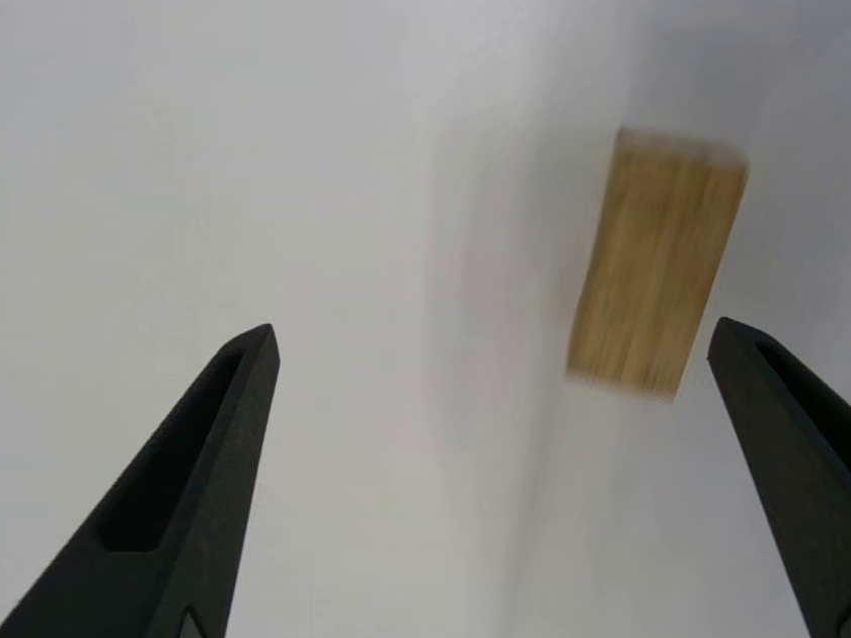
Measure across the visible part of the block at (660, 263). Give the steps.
Physical size ≈ 2.8 cm
Edges: (593, 248), (716, 276)
Apparent size = √((716 - 593)² + (276 - 248)²) = 126 px
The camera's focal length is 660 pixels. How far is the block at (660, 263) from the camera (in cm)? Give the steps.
Distance = focal length × physical size / apparent size = 660 × 2.8 / 126 = 14.7 cm
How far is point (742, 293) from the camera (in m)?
0.18
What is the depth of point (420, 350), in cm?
21.4
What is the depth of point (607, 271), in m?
0.15
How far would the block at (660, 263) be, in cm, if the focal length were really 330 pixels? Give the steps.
Distance = focal length × physical size / apparent size = 330 × 2.8 / 126 = 7.3 cm
